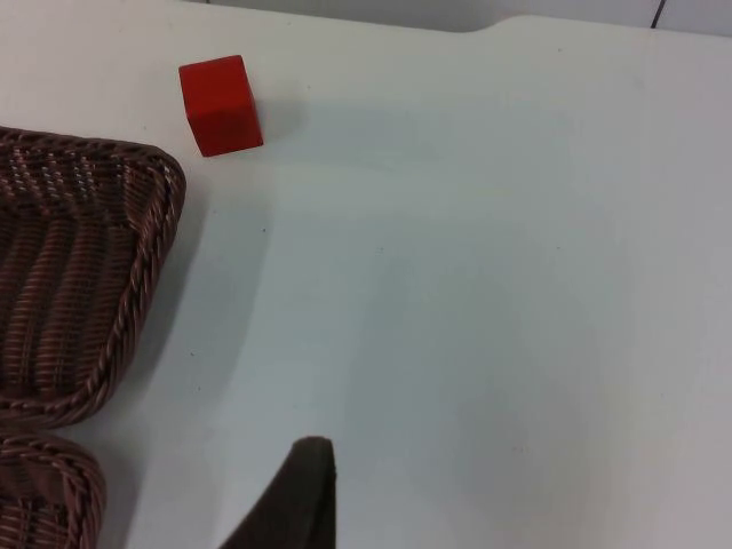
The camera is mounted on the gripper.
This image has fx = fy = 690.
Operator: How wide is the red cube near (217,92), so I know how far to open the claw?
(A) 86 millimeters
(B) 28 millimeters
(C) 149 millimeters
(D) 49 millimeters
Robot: D
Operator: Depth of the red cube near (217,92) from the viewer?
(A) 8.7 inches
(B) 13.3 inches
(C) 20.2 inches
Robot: C
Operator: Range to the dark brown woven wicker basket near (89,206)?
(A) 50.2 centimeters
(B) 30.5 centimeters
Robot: A
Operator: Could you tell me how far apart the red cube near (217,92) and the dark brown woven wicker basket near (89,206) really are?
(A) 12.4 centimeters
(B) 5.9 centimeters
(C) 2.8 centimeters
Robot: A
